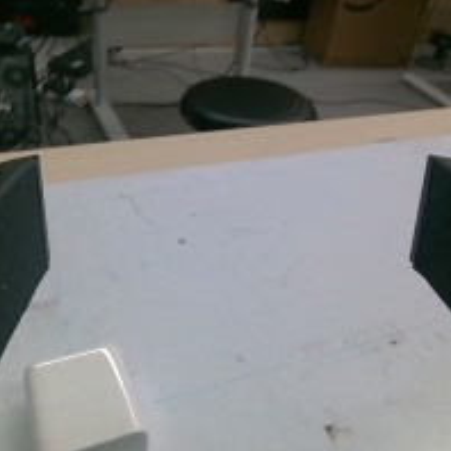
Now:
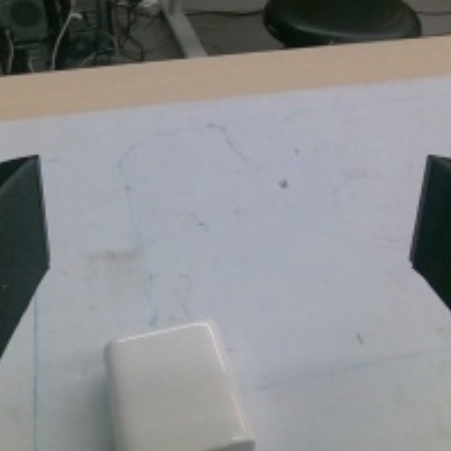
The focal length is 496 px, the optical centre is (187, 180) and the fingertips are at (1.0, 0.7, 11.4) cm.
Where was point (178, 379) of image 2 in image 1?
[85, 389]
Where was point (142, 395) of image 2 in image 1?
[54, 404]
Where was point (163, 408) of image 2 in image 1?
[72, 412]
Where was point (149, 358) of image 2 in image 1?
[60, 377]
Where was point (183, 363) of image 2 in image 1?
[89, 377]
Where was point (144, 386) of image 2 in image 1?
[56, 397]
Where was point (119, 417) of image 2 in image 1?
[36, 426]
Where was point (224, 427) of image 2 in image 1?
[120, 422]
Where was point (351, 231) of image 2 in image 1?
[236, 275]
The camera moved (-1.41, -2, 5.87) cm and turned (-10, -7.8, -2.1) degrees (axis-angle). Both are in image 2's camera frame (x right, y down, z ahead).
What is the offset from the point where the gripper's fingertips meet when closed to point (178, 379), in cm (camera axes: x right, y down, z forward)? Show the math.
In image 1: (85, 389)
Lens distortion: small
With the camera's turn undone = (85, 389) rotated by (10, 7.8, 2.1) degrees = (152, 288)
Shift in y = 288 − 379 = -91 px
Pixels from centre = 288 − 180 = 108 px
Depth = (focal length × move down − pixels from centre × move ahead) / shift = (496 × (-2) − 108 × 5.87) / (-91) = (-992 − 633.96) / (-91) = -1625.96 / (-91) = 17.9 cm
Right of the camera = (x − centre x) × depth / focal length = (178 − 187) × 17.9 / 496 = -0.3 cm
Down from the camera = (y − centre y) × depth / focal length = (379 − 180) × 17.9 / 496 = 7.2 cm
From the fingertips = (right, down, depth) − fingertips = (-0.3, 7.2, 17.9) − (1.0, 0.7, 11.4) = (-1.3, 6.5, 6.5) cm
Between the fingers? no
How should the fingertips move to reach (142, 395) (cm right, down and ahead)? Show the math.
In image 1: (54, 404)
Lens distortion: small
With the camera's turn undone = (54, 404) rotated by (10, 7.8, 2.1) degrees = (124, 299)
Shift in y = 299 − 395 = -96 px
Pixels from centre = 299 − 180 = 119 px
Depth = (focal length × move down − pixels from centre × move ahead) / shift = (496 × (-2) − 119 × 5.87) / (-96) = (-992 − 698.53) / (-96) = -1690.53 / (-96) = 17.6 cm
Right of the camera = (x − centre x) × depth / focal length = (142 − 187) × 17.6 / 496 = -1.6 cm
Down from the camera = (y − centre y) × depth / focal length = (395 − 180) × 17.6 / 496 = 7.6 cm
From the fingertips = (right, down, depth) − fingertips = (-1.6, 7.6, 17.6) − (1.0, 0.7, 11.4) = (-2.6, 6.9, 6.2) cm
Between the fingers? no
